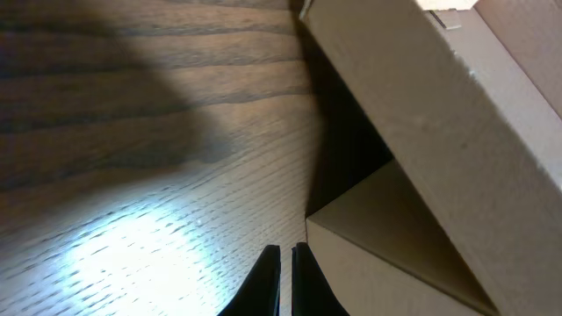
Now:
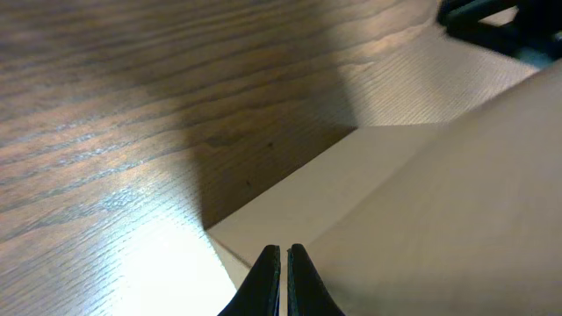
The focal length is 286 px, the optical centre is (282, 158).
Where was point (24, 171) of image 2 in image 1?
[106, 56]
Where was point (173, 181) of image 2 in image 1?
[285, 135]
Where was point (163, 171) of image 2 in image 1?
[279, 118]
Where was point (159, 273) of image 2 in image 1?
[237, 261]
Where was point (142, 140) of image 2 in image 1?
[270, 64]
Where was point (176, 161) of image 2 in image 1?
[294, 108]
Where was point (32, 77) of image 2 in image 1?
out of view
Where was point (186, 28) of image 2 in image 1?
out of view
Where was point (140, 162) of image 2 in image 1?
[260, 97]
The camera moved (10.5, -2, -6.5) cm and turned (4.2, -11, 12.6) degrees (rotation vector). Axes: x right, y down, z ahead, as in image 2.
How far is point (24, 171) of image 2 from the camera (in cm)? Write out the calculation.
Same point in image 1: (106, 56)
Lens distortion: small
Corrected for the turn = (106, 56) rotated by (-4.2, 11, -12.6) degrees = (163, 118)
Shift in x = 163 − 24 = 139 px
Pixels from centre = 163 − 282 = -119 px
Depth = (focal length × move right − pixels from centre × move ahead) ÷ shift = (286 × 10.5 − (-119) × (-6.5)) ÷ 139 = (3003 − 773.5) ÷ 139 = 2229.5 ÷ 139 = 16.0 cm
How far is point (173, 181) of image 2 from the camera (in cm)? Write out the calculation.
Same point in image 1: (285, 135)
Lens distortion: small
Corrected for the turn = (285, 135) rotated by (-4.2, 11, -12.6) degrees = (337, 149)
Shift in x = 337 − 173 = 164 px
Pixels from centre = 337 − 282 = 55 px
Depth = (focal length × move right − pixels from centre × move ahead) ÷ shift = (286 × 10.5 − 55 × (-6.5)) ÷ 164 = (3003 − (-357.5)) ÷ 164 = 3360.5 ÷ 164 = 20.5 cm
